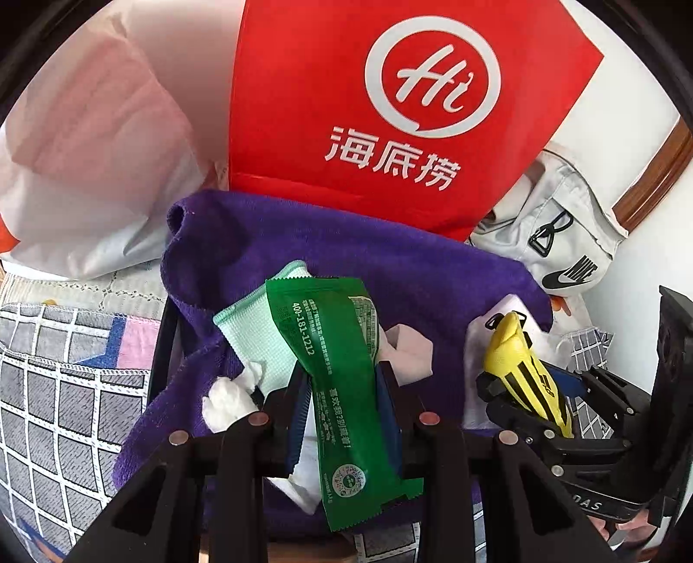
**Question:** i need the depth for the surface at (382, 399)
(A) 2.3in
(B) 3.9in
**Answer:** B

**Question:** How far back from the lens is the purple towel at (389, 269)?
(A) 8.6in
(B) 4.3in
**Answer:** A

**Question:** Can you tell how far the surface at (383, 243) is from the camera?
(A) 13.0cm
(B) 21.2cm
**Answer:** B

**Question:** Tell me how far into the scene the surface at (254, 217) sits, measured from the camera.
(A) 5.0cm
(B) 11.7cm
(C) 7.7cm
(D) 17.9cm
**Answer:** D

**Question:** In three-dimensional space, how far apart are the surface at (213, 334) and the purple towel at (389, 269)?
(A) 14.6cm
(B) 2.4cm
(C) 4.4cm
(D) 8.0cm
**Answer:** A

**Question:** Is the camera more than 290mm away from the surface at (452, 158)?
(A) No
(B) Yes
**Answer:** A

